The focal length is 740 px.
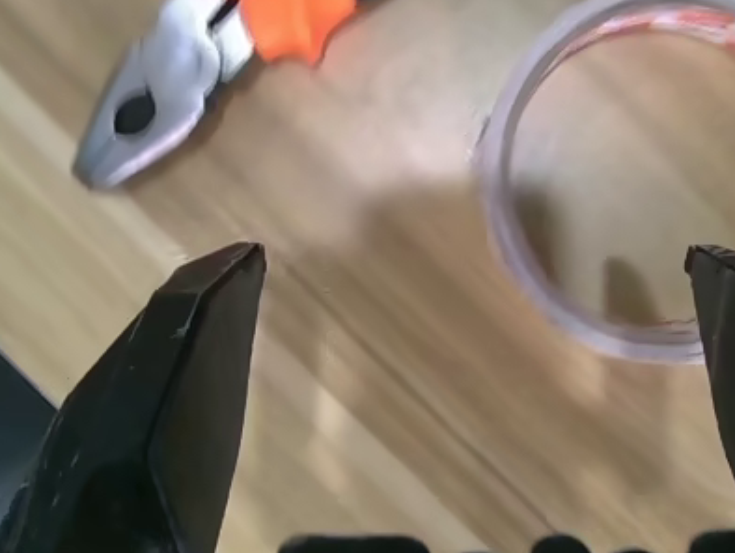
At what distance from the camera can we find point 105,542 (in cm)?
7.7

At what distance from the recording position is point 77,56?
191mm

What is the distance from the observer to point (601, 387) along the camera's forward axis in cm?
18.4

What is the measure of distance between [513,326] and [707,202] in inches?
2.24

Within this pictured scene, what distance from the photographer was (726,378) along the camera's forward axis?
0.110 metres

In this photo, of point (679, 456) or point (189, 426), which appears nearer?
point (189, 426)

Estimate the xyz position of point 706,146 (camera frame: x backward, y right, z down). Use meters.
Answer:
(-0.176, 0.084, -0.032)

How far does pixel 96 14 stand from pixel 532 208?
0.121 meters

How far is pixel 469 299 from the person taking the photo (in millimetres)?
185

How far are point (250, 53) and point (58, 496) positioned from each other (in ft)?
0.420

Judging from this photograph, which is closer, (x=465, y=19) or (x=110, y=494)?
(x=110, y=494)

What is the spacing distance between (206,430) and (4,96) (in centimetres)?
13.7

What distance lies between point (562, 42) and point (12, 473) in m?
0.288

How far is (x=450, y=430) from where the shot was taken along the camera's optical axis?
18.9 cm

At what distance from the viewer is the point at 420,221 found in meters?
0.185

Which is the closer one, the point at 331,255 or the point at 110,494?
the point at 110,494

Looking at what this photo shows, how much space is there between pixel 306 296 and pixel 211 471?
9.3cm

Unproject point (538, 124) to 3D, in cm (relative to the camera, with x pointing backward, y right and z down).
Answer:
(-18.0, 4.3, -3.8)

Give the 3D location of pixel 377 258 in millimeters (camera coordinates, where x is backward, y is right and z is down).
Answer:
(-187, 3, -5)

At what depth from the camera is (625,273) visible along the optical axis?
0.181 meters

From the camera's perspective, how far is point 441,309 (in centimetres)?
18.6
